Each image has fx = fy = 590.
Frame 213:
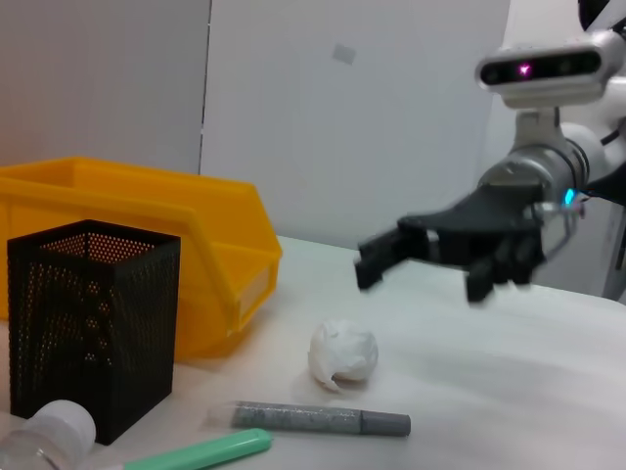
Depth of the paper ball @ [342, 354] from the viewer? 42.6 centimeters.
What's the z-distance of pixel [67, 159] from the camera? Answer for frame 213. 56.1 centimeters.
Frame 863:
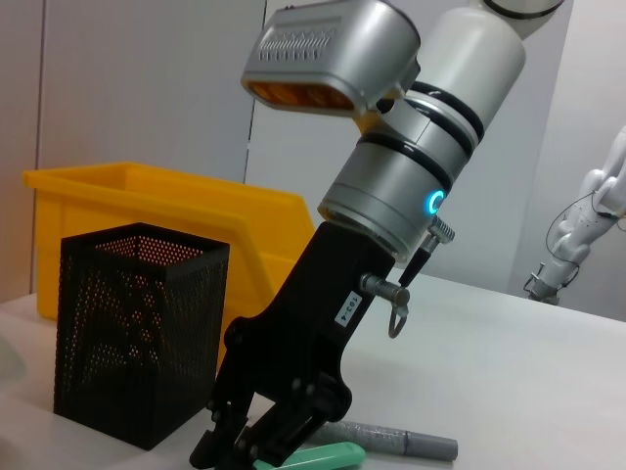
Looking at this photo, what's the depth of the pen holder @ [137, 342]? 33.0 centimeters.
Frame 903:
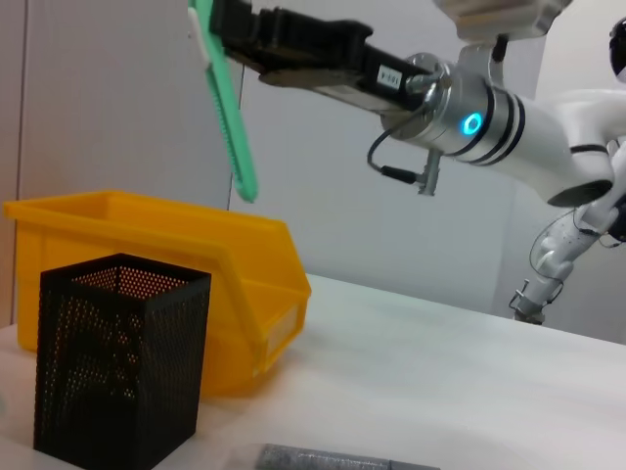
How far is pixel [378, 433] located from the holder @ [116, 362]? 20.3 centimeters.
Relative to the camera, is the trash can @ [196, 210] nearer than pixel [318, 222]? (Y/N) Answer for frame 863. Y.
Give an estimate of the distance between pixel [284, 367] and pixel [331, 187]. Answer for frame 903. 39.1 centimeters.
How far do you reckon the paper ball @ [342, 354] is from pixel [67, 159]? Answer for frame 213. 32.3 centimeters.
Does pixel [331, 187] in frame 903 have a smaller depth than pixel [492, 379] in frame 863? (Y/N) N.
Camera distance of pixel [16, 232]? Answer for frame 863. 51.4 centimeters.
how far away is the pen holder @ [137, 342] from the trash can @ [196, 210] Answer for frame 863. 11.9 centimeters.
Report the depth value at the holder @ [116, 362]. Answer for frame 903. 32.7 centimeters.
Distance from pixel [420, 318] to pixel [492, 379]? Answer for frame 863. 13.4 centimeters.
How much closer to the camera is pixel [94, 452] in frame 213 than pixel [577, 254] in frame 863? 153.0 centimeters.
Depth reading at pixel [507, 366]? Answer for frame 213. 51.7 centimeters.
